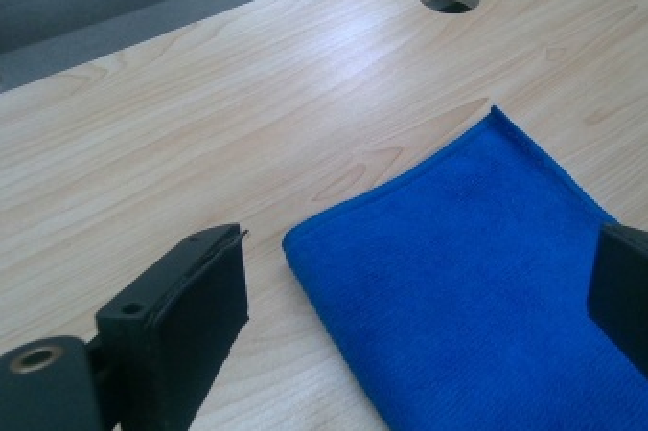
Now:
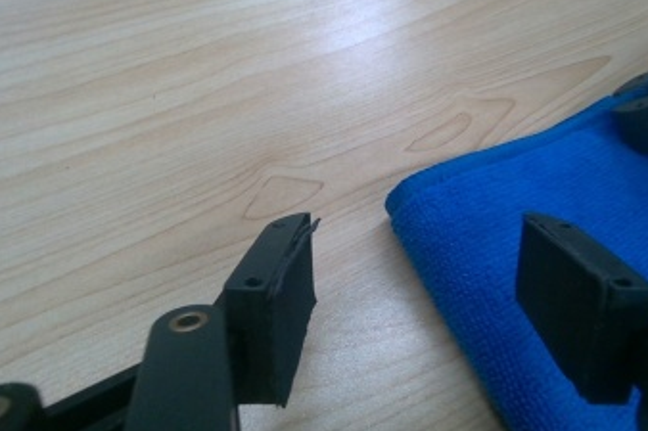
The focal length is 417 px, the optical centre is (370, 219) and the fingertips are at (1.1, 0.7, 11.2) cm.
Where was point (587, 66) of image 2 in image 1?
[467, 109]
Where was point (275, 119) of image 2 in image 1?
[215, 189]
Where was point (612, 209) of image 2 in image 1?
[466, 228]
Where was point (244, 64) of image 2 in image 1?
[193, 148]
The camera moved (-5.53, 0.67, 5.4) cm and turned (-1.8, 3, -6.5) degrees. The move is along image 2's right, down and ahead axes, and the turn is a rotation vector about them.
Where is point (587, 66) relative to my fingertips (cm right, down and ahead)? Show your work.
Match in image 1: (467, 109)
Lens distortion: small
Corrected for the turn = (467, 109) rotated by (1.8, -3, 6.5) degrees = (457, 107)
Parallax in x = 457 - 587 = -130 px
Pixels from centre = 457 - 370 = 87 px
Depth = (focal length * move right - pixels from centre * move ahead) / parallax = (417 * (-5.53) - 87 * 5.4) / (-130) = (-2306.01 - 469.8) / (-130) = -2775.81 / (-130) = 21.4 cm
Right of the camera ~ 11.3 cm
Down from the camera ~ -8.0 cm
From the fingertips = (right, down, depth) - fingertips = (11.3, -8.0, 21.4) - (1.1, 0.7, 11.2) = (10.2, -8.7, 10.2) cm
Between the fingers? no
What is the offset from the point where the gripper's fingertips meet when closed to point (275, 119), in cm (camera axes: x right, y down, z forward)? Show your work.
Match in image 1: (215, 189)
Lens distortion: small
Corrected for the turn = (215, 189) rotated by (1.8, -3, 6.5) degrees = (194, 156)
Parallax in x = 194 - 275 = -81 px
Pixels from centre = 194 - 370 = -176 px
Depth = (focal length * move right - pixels from centre * move ahead) / parallax = (417 * (-5.53) - (-176) * 5.4) / (-81) = (-2306.01 - (-950.4)) / (-81) = -1355.61 / (-81) = 16.7 cm
Right of the camera = (x - centre x) * depth / focal length = (275 - 370) * 16.7 / 417 = -3.8 cm
Down from the camera = (y - centre y) * depth / focal length = (119 - 219) * 16.7 / 417 = -4.0 cm
From the fingertips = (right, down, depth) - fingertips = (-3.8, -4.0, 16.7) - (1.1, 0.7, 11.2) = (-4.9, -4.7, 5.5) cm
Between the fingers? no
